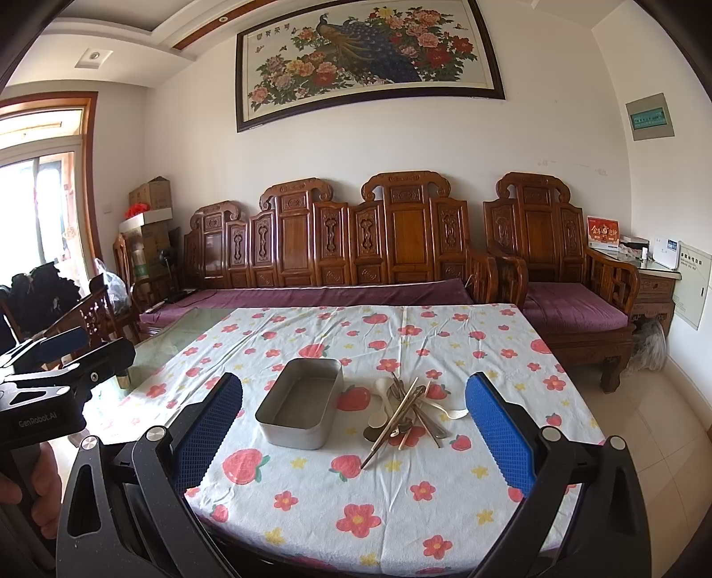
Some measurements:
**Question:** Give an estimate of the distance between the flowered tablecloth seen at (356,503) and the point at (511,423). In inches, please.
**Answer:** 13 inches.

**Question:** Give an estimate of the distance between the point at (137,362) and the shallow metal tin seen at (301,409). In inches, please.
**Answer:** 26 inches.

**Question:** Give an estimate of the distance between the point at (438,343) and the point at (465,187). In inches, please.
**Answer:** 45 inches.

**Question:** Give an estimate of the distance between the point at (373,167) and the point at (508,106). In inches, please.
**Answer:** 38 inches.

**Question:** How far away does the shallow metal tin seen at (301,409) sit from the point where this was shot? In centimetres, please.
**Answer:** 50 centimetres.

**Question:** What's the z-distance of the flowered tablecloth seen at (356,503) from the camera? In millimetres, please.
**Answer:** 303 millimetres.

